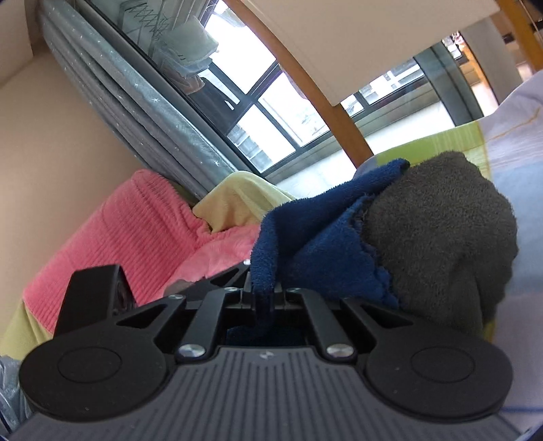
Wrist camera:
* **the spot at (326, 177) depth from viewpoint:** 2.34 m
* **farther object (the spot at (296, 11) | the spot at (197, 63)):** the spot at (197, 63)
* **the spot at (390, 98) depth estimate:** 1.99 m
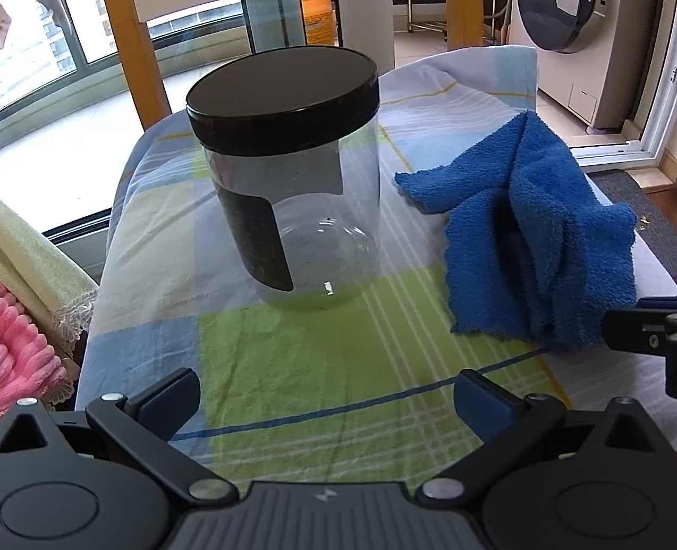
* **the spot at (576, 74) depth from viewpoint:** 1.13 m
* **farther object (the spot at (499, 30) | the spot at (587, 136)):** the spot at (499, 30)
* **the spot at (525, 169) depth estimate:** 0.21 m
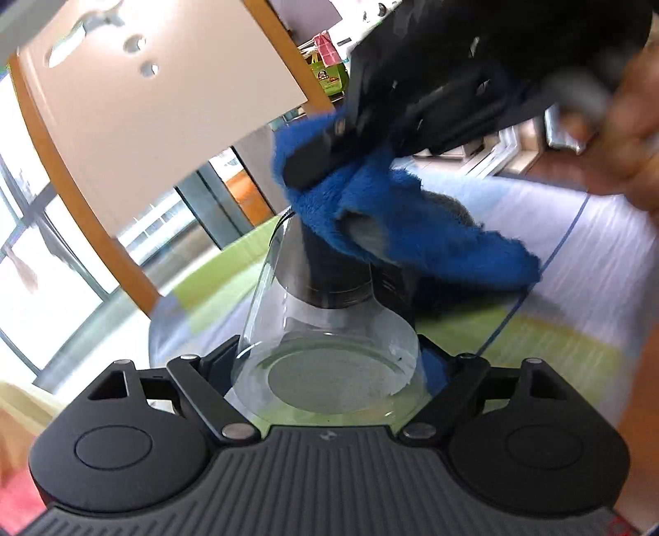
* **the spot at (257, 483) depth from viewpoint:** 0.04 m
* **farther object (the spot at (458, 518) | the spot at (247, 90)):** the spot at (247, 90)
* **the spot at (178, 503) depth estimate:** 0.04 m
